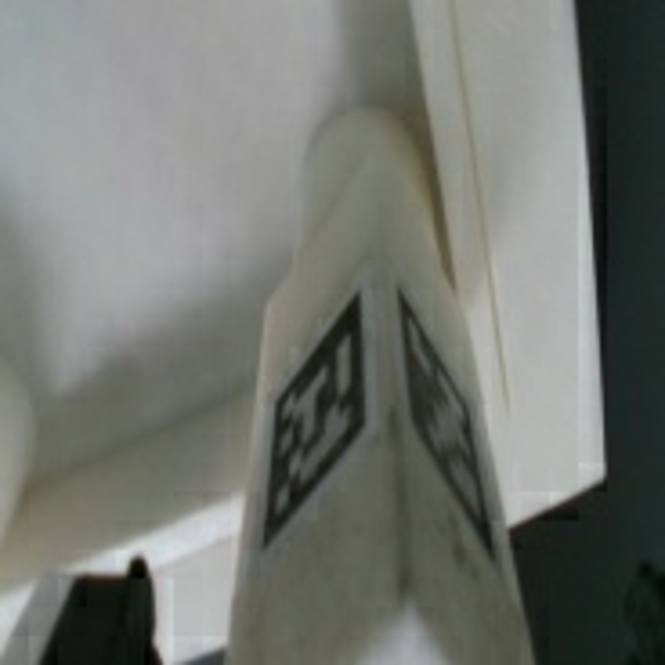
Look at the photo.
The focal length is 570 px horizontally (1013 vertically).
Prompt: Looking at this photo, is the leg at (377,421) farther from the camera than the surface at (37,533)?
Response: no

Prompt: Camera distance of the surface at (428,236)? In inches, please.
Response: 4.6 inches

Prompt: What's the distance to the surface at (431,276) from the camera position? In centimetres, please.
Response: 11.0 centimetres

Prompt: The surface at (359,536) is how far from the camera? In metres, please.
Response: 0.069 metres

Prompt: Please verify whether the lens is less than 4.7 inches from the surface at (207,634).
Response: no

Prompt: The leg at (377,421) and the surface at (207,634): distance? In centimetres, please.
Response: 9.5 centimetres

